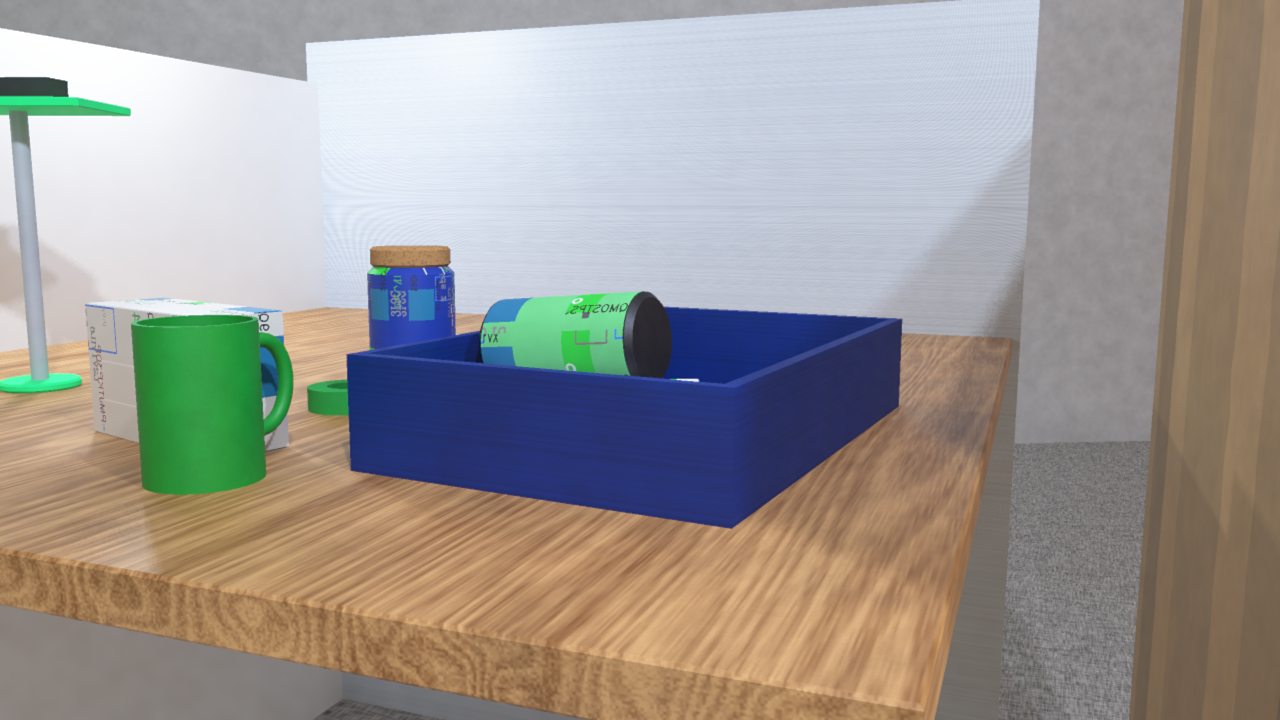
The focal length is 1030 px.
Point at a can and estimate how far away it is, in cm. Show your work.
Location: (580, 334)
Endpoints: (483, 320), (671, 336)
Apparent size = √((671 − 483)² + (336 − 320)²) = 189 px
Actual size ≈ 13.1 cm
Depth = focal length × actual size / apparent size = 1030 × 13.1 / 189 = 71.4 cm
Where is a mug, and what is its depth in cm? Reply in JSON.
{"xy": [204, 401], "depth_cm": 59.7}
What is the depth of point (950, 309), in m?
1.365
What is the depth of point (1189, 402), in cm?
100.9
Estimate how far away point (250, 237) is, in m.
1.550
